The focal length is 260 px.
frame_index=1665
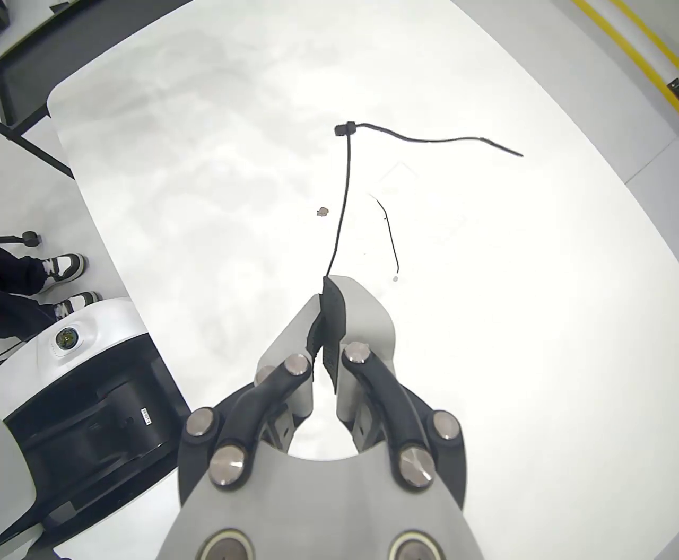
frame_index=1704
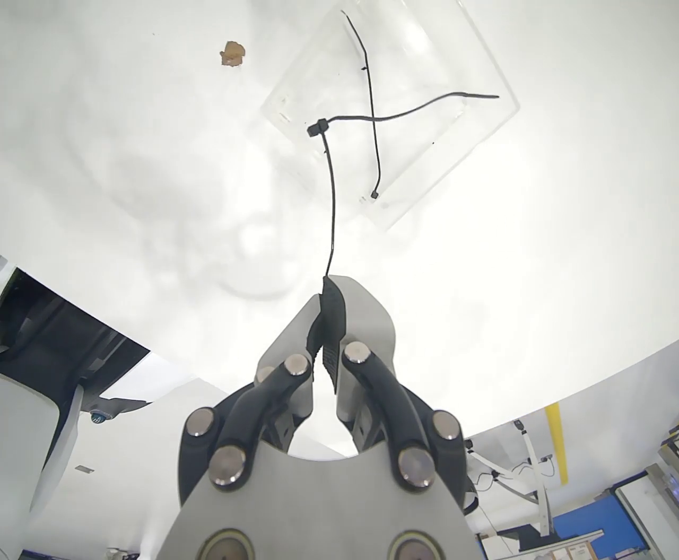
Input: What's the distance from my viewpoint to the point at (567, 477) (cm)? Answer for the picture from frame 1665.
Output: 24.7 cm
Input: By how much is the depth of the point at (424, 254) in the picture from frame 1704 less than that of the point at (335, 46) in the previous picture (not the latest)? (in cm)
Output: 12.9 cm
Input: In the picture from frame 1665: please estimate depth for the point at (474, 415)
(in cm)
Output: 26.1 cm
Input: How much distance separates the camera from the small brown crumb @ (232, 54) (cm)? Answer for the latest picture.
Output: 13.5 cm
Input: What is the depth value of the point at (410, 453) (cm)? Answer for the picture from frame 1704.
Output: 5.7 cm
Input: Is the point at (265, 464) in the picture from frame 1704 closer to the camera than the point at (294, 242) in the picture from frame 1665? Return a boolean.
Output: true
